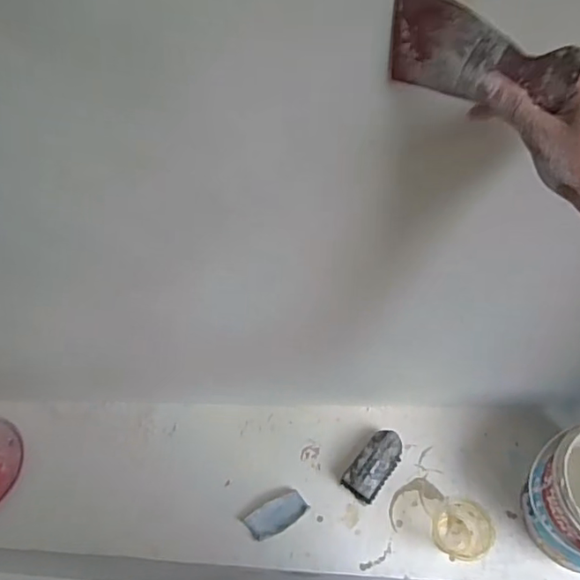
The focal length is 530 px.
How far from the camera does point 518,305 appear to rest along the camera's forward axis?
93.7 centimetres

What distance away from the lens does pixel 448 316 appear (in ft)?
3.099

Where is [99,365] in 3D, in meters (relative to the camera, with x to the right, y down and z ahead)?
(-0.360, 0.142, 1.003)

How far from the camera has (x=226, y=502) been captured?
92.1cm

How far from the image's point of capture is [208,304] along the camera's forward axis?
0.994 metres

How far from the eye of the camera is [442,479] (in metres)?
0.908

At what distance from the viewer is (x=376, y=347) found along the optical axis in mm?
974

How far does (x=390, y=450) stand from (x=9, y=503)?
26.79 inches

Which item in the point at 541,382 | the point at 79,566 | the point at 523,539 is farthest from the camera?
the point at 79,566

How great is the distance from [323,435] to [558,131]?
72.7 cm

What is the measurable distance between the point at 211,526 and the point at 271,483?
0.401ft

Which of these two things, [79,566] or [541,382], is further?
[79,566]

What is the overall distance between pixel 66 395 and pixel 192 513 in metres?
0.323

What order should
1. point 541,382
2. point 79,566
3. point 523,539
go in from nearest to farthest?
point 523,539
point 541,382
point 79,566

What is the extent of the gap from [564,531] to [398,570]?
255 mm

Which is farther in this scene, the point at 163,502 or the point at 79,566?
the point at 79,566

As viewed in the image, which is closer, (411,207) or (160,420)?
(411,207)

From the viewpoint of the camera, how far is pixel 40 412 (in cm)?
99.4

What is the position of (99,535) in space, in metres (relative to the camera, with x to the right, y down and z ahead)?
(-0.336, 0.433, 0.936)

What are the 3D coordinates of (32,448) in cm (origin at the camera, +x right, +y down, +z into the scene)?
(-47.6, 29.2, 98.0)

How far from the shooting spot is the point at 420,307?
95.4cm

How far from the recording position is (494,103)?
36.7 cm

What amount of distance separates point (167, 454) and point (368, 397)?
389 mm
